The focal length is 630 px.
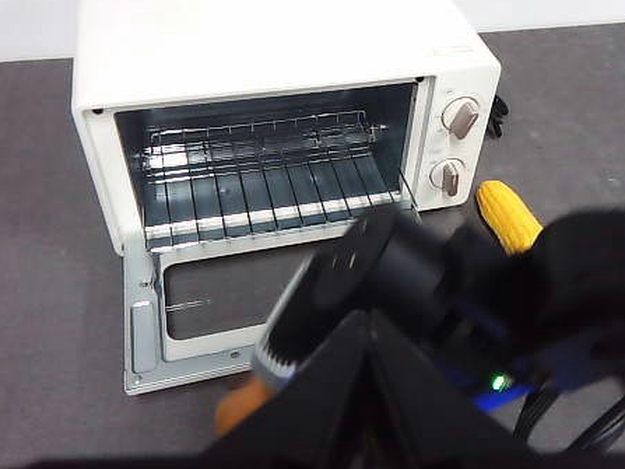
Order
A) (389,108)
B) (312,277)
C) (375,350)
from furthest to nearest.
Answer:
(389,108)
(312,277)
(375,350)

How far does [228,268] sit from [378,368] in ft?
1.796

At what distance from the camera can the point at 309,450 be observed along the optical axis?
0.081m

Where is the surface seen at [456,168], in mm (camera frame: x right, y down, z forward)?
(144, -66, 624)

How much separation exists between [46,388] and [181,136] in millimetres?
291

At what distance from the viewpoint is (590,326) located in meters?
0.252

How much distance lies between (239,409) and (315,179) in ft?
1.292

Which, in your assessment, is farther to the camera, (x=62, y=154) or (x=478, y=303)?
(x=62, y=154)

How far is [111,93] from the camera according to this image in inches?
19.64

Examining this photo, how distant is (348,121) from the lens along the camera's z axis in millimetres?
739

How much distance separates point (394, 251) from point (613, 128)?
67.5 cm

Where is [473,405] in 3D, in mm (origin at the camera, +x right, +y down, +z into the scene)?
(23, 24, 90)

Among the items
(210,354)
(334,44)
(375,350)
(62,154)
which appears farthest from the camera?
(62,154)

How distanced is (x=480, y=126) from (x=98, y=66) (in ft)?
1.107

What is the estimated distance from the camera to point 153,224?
61.3 centimetres

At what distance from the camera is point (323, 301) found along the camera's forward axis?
281mm

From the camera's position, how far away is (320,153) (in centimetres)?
71.2

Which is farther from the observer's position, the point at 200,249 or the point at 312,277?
the point at 200,249

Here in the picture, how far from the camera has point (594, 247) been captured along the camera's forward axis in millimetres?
248

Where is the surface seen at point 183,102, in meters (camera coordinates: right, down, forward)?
(-0.101, -0.104, 0.506)

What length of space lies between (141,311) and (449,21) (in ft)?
1.257

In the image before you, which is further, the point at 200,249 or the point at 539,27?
the point at 539,27

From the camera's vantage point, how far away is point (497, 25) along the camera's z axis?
3.211ft
